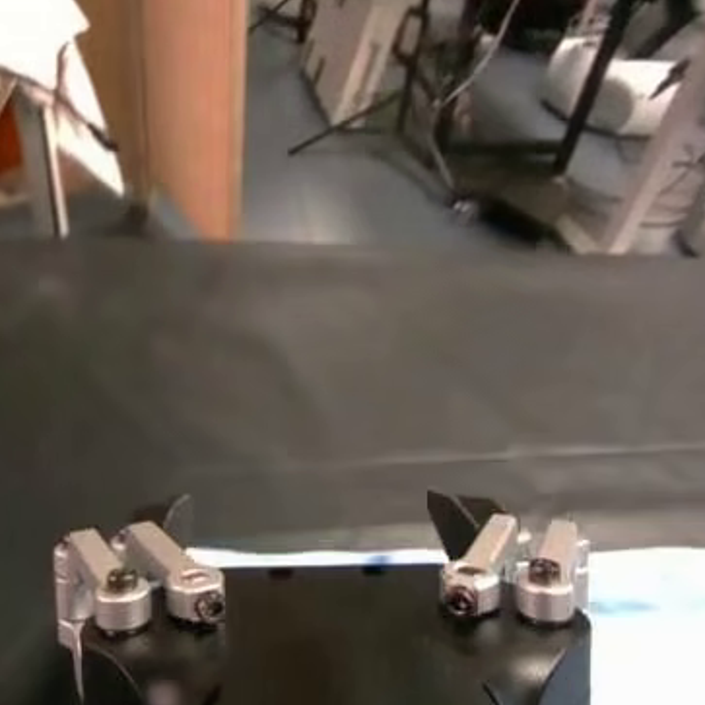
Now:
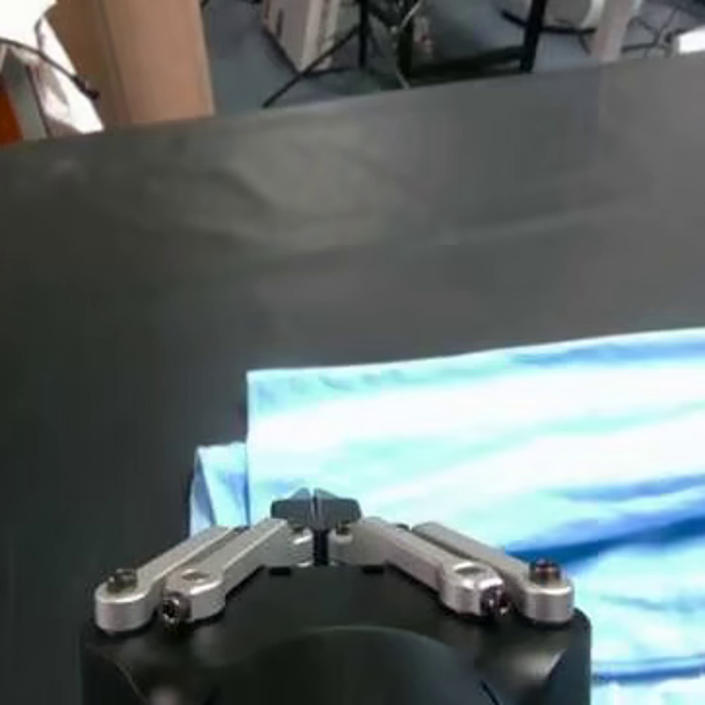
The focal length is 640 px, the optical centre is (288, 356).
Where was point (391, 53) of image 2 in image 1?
[429, 126]
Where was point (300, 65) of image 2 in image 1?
[333, 117]
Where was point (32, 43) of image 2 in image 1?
[48, 80]
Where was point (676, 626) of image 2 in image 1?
out of view
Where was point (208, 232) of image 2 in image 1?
[231, 447]
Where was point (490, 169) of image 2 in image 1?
[620, 406]
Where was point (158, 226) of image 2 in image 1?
[160, 422]
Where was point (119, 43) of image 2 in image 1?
[153, 69]
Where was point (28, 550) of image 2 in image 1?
out of view
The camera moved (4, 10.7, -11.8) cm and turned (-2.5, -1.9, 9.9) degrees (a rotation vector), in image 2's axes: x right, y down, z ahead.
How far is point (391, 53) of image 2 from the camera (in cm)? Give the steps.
Same point in image 1: (429, 126)
Lens distortion: small
Corrected for the turn = (429, 126) rotated by (2.5, 1.9, -9.9) degrees = (409, 69)
Disparity in x = 409 − 391 = 18 px
Pixels from centre = 409 − 288 = 121 px
Depth = (focal length × move right − pixels from centre × move ahead) ÷ disparity = (640 × 4 − 121 × (-11.8)) ÷ 18 = (2560 − (-1427.8)) ÷ 18 = 3987.8 ÷ 18 = 221.5 cm
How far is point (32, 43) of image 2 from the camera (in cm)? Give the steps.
Same point in image 1: (48, 80)
Lens distortion: small
Corrected for the turn = (48, 80) rotated by (2.5, 1.9, -9.9) degrees = (21, 94)
Disparity in y = 94 − 43 = 51 px
Pixels from centre = 94 − 356 = -262 px
Depth = (focal length × move down − pixels from centre × move ahead) ÷ disparity = (640 × 10.7 − (-262) × (-11.8)) ÷ 51 = (6848 − 3091.6) ÷ 51 = 3756.4 ÷ 51 = 73.7 cm
